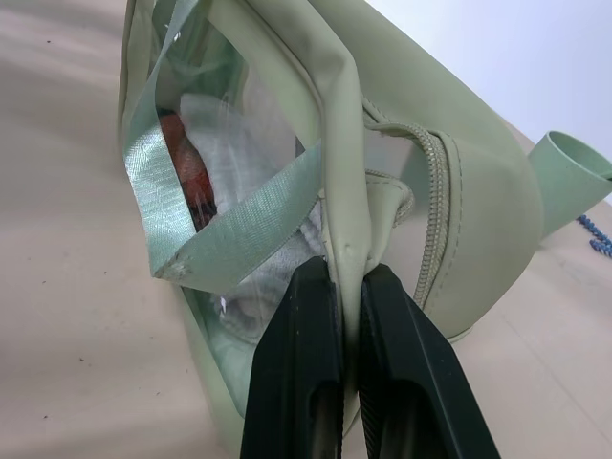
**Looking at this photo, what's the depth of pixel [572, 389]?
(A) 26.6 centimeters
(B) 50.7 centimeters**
A

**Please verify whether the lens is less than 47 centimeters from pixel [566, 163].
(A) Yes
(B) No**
A

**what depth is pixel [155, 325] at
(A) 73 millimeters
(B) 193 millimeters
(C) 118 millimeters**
B

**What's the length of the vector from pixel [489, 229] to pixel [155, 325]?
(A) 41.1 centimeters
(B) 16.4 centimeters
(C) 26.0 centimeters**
B

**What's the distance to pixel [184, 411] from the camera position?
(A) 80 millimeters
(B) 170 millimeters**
B

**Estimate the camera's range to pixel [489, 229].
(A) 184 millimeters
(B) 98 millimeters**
B

